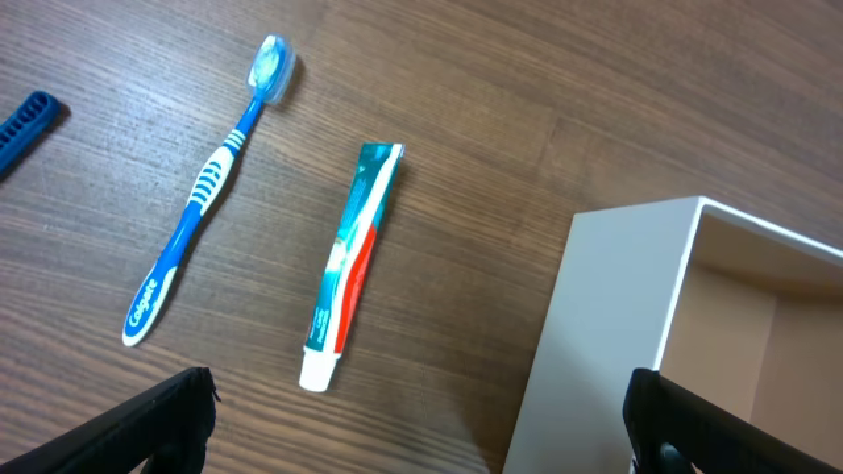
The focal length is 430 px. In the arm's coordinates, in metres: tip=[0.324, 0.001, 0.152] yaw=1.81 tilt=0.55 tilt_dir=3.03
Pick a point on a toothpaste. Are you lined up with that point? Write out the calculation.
Toothpaste: at (344, 277)
Spot straight below the gripper: (363, 309)
Error right in the picture: about -0.012 m
Error up in the picture: about 0.020 m
Picture right, in the arm's axes = (cos(yaw), sin(yaw)) = (cos(1.81), sin(1.81)) = (-0.237, 0.972)
Picture up, in the arm's axes = (-sin(yaw), cos(yaw)) = (-0.972, -0.237)
Move = error right * picture right + error up * picture up = -0.012 * (-0.237, 0.972) + 0.020 * (-0.972, -0.237) = (-0.017, -0.016) m
New position = tip + move = (0.324, 0.001) + (-0.017, -0.016) = (0.307, -0.015) m
Distance to move = sqrt((-0.017)^2 + (-0.016)^2) = 0.023 m
Lined up (within 0.02 m)? 0.023 >= 0.02, so no
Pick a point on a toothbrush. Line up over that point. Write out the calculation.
Toothbrush: at (273, 63)
Spot straight below the gripper: (363, 309)
Error right in the picture: about -0.052 m
Error up in the picture: about 0.133 m
Picture right, in the arm's axes = (cos(yaw), sin(yaw)) = (cos(1.81), sin(1.81)) = (-0.237, 0.972)
Picture up, in the arm's axes = (-sin(yaw), cos(yaw)) = (-0.972, -0.237)
Move = error right * picture right + error up * picture up = -0.052 * (-0.237, 0.972) + 0.133 * (-0.972, -0.237) = (-0.117, -0.082) m
New position = tip + move = (0.324, 0.001) + (-0.117, -0.082) = (0.207, -0.081) m
Distance to move = sqrt((-0.117)^2 + (-0.082)^2) = 0.143 m
Lined up to begin with (within 0.02 m)? 0.143 >= 0.02, so no
